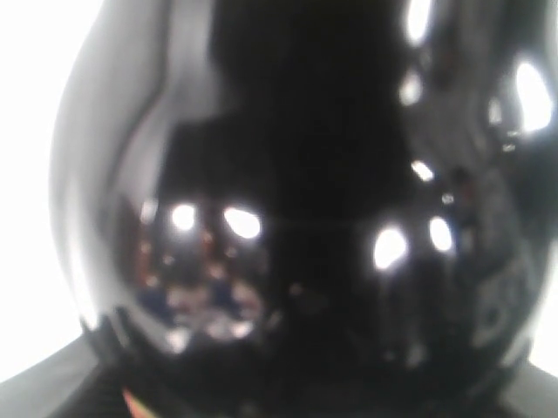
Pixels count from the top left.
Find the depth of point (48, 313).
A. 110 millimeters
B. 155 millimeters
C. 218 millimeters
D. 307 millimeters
C
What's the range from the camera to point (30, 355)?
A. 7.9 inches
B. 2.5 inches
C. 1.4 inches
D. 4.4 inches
A
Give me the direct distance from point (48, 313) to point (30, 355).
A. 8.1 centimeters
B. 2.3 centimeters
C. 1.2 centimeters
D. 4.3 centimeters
B
